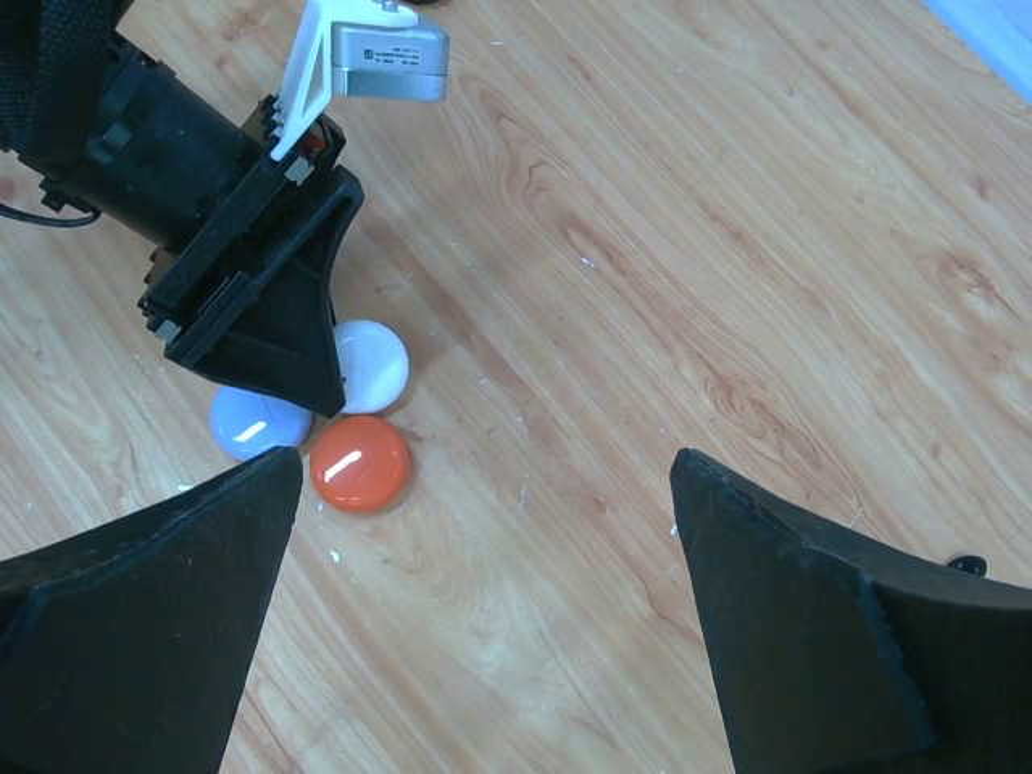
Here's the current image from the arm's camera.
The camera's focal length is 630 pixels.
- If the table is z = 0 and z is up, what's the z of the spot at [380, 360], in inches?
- Its height is 0.8 in.
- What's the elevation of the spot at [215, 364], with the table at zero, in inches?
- Its height is 3.1 in.
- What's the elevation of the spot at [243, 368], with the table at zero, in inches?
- It's 2.7 in up.
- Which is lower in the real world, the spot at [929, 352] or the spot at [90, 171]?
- It's the spot at [929, 352].
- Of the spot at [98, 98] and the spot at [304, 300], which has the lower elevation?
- It's the spot at [304, 300].
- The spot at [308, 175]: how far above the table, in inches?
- It's 5.2 in up.
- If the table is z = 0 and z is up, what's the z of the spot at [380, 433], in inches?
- Its height is 0.7 in.
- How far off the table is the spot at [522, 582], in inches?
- It's 0.0 in up.
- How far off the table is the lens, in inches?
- The camera is at 13.3 in.
